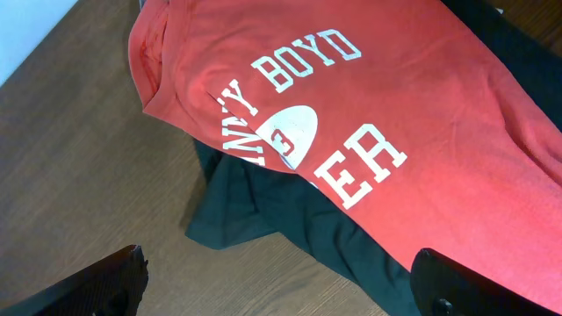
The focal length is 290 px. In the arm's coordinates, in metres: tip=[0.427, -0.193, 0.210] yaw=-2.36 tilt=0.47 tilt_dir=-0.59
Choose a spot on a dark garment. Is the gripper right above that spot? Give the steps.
Dark garment: at (281, 211)
Spot straight below the gripper: (298, 196)
Error right in the image ≈ -0.018 m
Error up in the image ≈ -0.016 m
Image right, in the arm's axes = (cos(yaw), sin(yaw)) = (cos(-2.36), sin(-2.36)) = (-0.710, -0.704)
Image up, in the arm's axes = (-sin(yaw), cos(yaw)) = (0.704, -0.710)
Move = error right · image right + error up · image up = -0.018 · (-0.710, -0.704) + (-0.016) · (0.704, -0.710) = (0.002, 0.024) m
New position = tip + move = (0.427, -0.193) + (0.002, 0.024) = (0.429, -0.169) m
Length of the move = √(0.002² + 0.024²) = 0.024 m
Lined up (within 0.02 m)? 0.024 ≥ 0.02, so no
